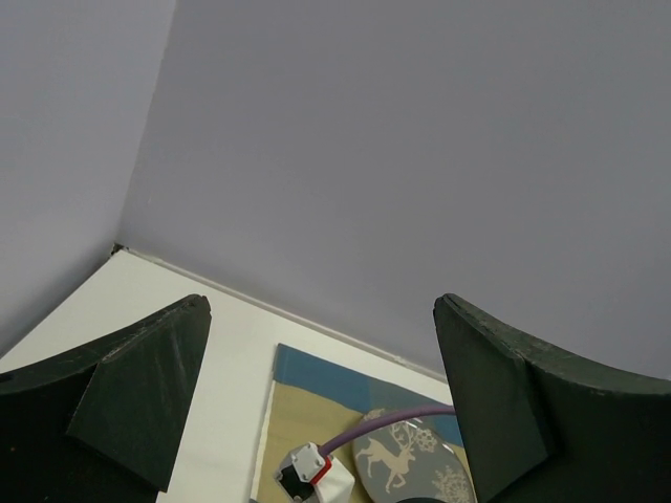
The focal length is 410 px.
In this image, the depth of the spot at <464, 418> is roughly 12.0 cm.
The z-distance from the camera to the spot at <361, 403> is 70.1 cm.
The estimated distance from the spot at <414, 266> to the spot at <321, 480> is 55.7 cm.
